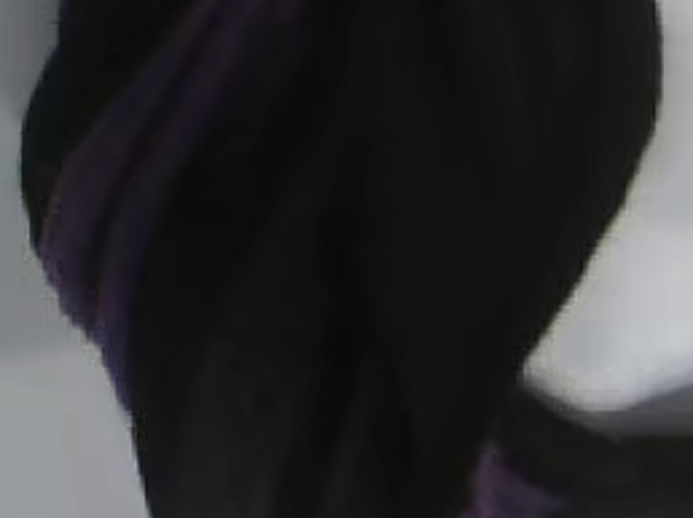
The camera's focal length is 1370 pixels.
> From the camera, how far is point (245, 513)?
I'd estimate 0.147 m.
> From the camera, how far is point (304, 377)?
I'd estimate 0.140 m.
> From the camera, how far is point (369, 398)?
I'd estimate 0.140 m.
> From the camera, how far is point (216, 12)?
I'd estimate 0.130 m.
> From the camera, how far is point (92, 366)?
I'd estimate 0.179 m.
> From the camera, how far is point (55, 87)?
I'd estimate 0.137 m.
